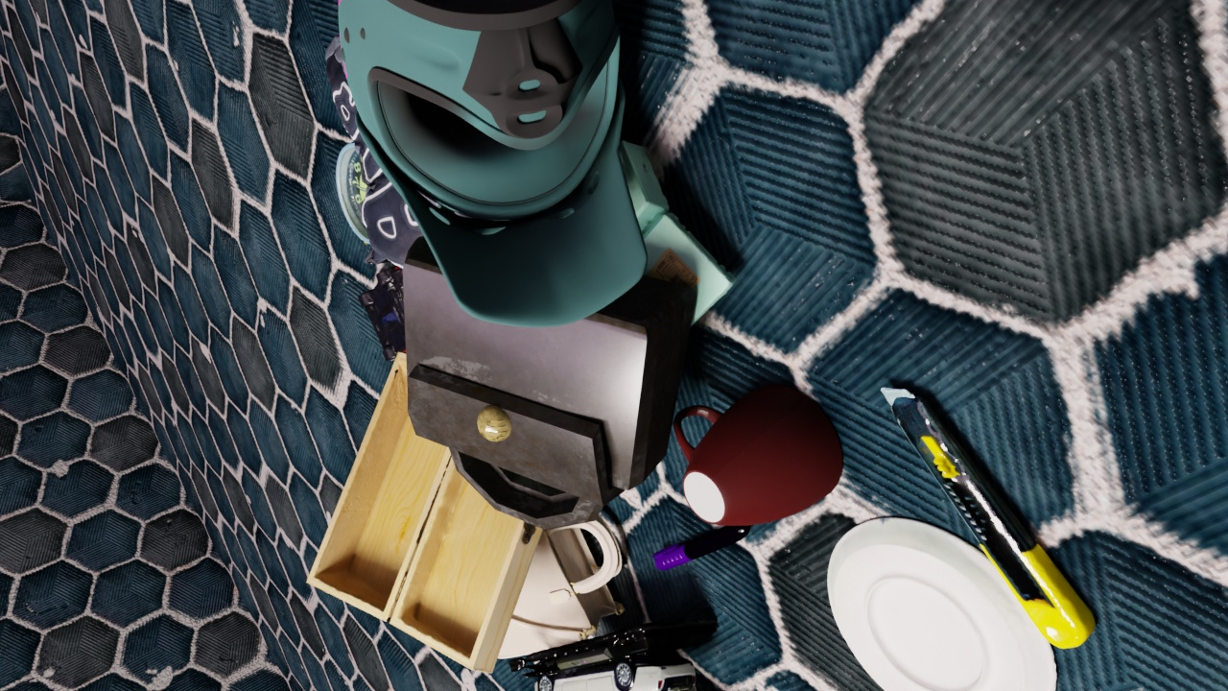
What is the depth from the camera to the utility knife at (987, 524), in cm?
50.1
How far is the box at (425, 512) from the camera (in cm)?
82.9
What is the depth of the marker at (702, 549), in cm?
71.8
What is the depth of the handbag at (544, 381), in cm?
61.8
